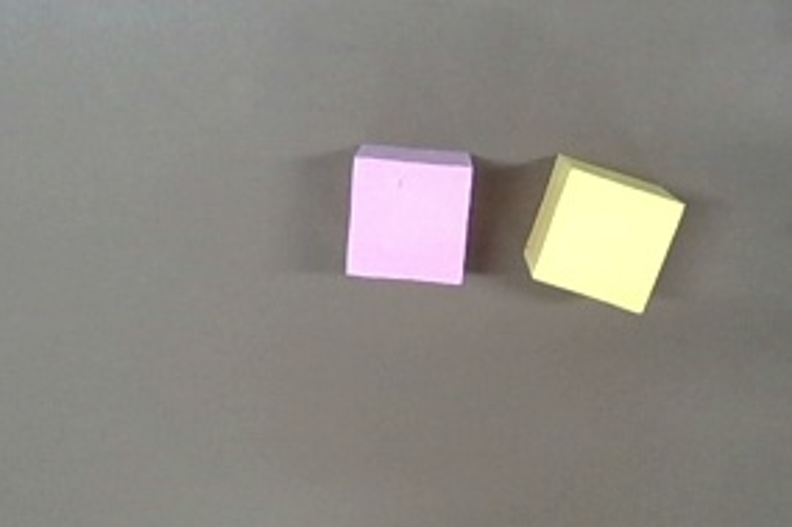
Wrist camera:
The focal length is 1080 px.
In the picture, is moving to the yellow block at (606, 224) from the centre a move towards or away from the right edge? -> towards
Starting from the centre of the picture, which direction leads away from the yellow block at (606, 224), left or right? -> left
